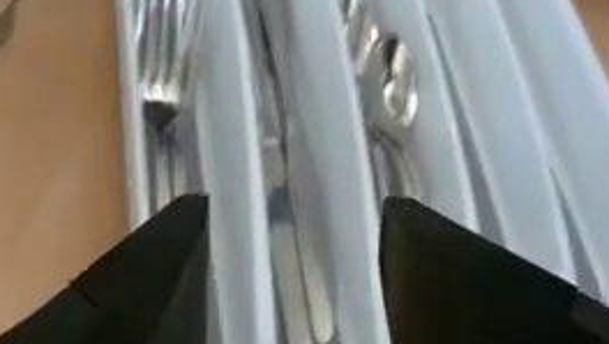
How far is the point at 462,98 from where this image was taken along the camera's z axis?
18.67 inches

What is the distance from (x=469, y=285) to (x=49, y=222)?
27.1 cm

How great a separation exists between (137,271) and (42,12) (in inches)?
12.71

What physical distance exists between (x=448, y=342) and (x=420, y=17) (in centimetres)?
37.4

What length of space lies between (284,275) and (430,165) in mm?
110

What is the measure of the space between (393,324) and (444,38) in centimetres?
41.4

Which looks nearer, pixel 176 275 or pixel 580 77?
pixel 176 275

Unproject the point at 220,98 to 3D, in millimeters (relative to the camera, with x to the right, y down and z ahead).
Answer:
(-42, -37, 364)

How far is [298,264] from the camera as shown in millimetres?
361

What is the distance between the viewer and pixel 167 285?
0.075 m

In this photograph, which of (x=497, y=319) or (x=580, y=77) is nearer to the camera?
(x=497, y=319)

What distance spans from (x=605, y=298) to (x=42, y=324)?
1.426ft

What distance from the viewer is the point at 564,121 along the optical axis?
48.8 centimetres

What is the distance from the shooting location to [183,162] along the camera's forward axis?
355 mm

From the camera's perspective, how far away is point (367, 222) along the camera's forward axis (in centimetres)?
36.4

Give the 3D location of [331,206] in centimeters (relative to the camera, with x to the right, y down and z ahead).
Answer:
(1.2, 1.7, 38.3)

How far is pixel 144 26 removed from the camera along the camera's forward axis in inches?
14.30

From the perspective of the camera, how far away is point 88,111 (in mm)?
353

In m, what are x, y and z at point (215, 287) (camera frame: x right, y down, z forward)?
(-0.041, 0.051, 0.337)

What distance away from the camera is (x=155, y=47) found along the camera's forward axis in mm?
364
